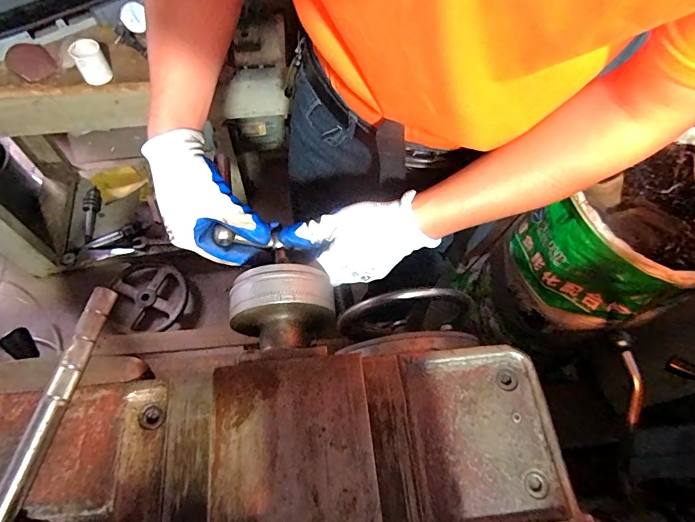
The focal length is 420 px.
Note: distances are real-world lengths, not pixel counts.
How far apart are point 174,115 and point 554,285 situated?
88.4 cm

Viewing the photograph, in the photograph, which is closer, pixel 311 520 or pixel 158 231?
pixel 311 520

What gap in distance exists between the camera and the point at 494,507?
13.27 inches

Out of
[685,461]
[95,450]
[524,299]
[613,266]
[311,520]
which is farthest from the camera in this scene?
[524,299]

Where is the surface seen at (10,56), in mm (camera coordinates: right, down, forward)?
(-681, -413, 828)

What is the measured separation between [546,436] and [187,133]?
0.418 meters

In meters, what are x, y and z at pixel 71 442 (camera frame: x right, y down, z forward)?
(-0.223, 0.147, 0.334)

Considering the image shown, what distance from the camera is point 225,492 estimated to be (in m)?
0.304

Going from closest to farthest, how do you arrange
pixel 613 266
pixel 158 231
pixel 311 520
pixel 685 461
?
pixel 311 520
pixel 685 461
pixel 613 266
pixel 158 231

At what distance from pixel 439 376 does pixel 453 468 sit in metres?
0.075

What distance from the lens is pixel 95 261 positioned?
4.508 ft

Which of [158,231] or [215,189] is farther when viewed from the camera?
[158,231]

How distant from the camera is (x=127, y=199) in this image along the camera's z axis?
5.003 ft

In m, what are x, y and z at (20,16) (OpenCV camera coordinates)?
(-0.643, -0.481, 0.804)

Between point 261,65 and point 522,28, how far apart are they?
0.736 m

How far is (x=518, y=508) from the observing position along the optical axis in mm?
337

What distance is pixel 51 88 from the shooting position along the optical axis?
0.821 m

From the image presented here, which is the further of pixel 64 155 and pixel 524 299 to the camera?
pixel 64 155

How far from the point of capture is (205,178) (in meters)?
0.385

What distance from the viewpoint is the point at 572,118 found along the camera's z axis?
365 millimetres

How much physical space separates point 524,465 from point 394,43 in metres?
0.346

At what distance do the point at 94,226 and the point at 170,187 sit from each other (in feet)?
4.301

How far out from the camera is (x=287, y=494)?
306 millimetres
